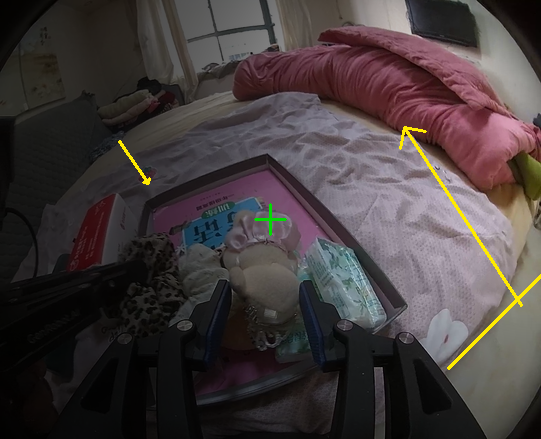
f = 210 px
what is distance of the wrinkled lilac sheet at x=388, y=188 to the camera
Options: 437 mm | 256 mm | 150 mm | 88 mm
256 mm

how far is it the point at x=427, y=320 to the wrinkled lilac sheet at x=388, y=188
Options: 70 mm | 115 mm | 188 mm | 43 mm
188 mm

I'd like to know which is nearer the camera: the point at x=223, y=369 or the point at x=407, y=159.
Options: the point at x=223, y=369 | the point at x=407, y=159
the point at x=223, y=369

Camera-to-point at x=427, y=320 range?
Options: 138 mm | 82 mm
138 mm

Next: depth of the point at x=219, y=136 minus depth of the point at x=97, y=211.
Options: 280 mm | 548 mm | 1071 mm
280 mm

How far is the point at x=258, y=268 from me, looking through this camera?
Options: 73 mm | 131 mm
131 mm

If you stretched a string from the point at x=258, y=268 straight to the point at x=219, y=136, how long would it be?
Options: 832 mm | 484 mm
484 mm

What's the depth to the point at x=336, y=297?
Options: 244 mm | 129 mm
129 mm

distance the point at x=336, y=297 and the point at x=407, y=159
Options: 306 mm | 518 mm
306 mm

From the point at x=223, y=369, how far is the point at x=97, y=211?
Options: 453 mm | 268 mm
268 mm

